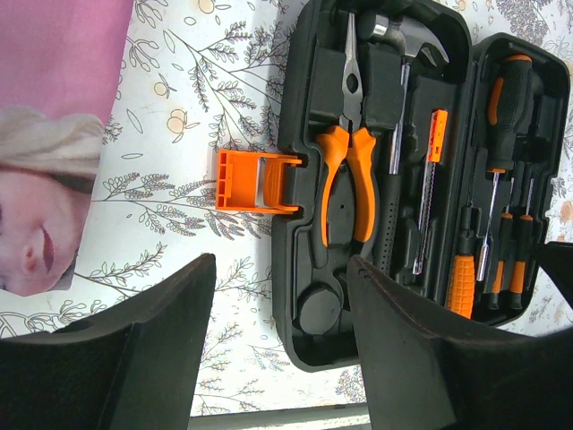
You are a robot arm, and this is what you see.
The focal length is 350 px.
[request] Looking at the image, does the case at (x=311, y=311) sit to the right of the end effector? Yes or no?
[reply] Yes.
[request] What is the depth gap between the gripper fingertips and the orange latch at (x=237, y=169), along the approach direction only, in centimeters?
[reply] ~7.7 centimeters.
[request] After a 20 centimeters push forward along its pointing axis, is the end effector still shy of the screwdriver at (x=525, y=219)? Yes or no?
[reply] No.
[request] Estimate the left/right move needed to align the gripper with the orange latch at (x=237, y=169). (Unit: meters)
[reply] 0.027 meters to the left.
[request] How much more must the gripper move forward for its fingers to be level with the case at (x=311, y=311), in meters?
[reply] ~0.024 meters.
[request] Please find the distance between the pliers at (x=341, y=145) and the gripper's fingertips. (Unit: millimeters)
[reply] ~104 millimeters.
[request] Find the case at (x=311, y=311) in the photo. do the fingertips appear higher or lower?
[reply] Higher.
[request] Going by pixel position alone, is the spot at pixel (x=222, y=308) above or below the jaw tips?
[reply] Below.
